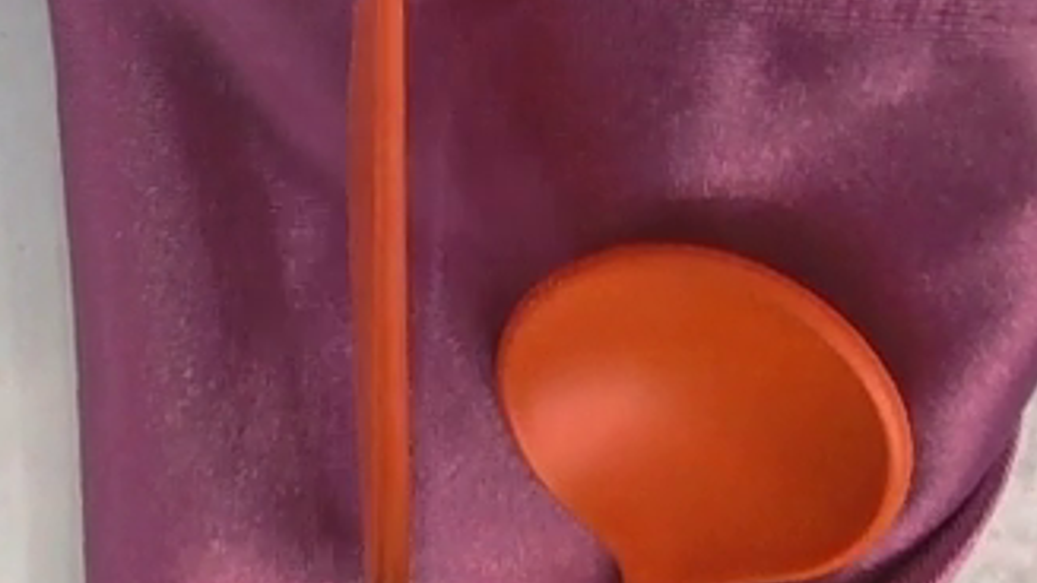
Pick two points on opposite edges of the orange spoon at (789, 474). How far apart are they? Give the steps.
Actual size: about 3.4 cm
Edges: (580, 520), (911, 448)
Size in pixels = sqrt((911 - 580)^2 + (520 - 448)^2) = 339 px
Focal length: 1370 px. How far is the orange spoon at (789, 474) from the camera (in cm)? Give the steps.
Distance from the camera = focal length * actual size / size in pixels = 1370 * 3.4 / 339 = 13.7 cm
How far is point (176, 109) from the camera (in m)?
0.128
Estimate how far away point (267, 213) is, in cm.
13.4
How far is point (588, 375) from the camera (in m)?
0.132
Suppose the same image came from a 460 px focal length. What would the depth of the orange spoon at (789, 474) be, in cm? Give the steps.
Distance from the camera = focal length * actual size / size in pixels = 460 * 3.4 / 339 = 4.6 cm
